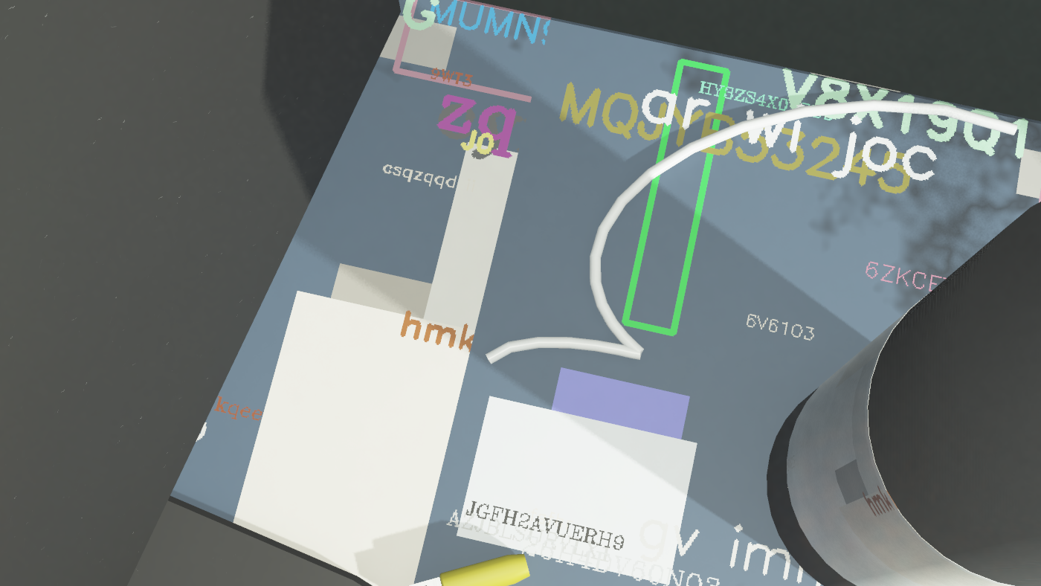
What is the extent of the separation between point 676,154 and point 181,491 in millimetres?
233

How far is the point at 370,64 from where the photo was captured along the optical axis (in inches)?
18.56

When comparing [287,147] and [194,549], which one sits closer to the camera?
[287,147]

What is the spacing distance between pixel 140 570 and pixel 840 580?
252 millimetres

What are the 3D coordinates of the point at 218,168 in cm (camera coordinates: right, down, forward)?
(-7.9, -3.3, 36.5)

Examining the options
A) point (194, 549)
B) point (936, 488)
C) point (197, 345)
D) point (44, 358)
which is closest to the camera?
point (44, 358)

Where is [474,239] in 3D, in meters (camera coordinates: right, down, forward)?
(-0.018, -0.021, 0.550)

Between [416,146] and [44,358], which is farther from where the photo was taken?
[416,146]

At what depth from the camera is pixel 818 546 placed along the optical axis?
1.555 ft

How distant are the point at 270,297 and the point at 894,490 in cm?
27.0

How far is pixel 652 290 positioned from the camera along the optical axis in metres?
0.546

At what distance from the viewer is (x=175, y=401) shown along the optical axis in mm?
408

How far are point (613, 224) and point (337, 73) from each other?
152mm

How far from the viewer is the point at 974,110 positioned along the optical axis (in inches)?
22.24

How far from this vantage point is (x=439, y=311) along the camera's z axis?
1.781 ft

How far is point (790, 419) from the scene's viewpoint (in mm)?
515

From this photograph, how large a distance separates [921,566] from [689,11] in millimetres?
732

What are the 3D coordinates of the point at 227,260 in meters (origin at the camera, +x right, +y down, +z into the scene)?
(-0.085, -0.009, 0.404)

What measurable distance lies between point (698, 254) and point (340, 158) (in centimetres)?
14.8

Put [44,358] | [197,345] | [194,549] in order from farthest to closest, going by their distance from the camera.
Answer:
[194,549], [197,345], [44,358]

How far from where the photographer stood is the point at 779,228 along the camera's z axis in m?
0.552

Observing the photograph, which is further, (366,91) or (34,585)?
(366,91)

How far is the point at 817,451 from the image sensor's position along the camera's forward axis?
43.9 cm
